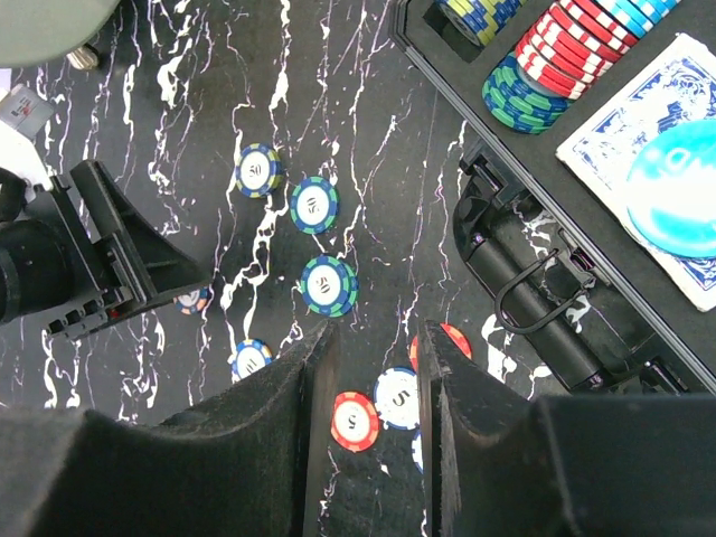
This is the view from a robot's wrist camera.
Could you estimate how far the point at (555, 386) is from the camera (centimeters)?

26.0 cm

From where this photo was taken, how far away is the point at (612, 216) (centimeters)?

19.9 cm

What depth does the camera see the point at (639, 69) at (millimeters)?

191 mm

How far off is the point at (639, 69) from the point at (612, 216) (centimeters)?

6.1 cm

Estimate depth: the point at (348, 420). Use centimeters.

32.9 cm

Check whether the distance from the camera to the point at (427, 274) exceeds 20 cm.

yep

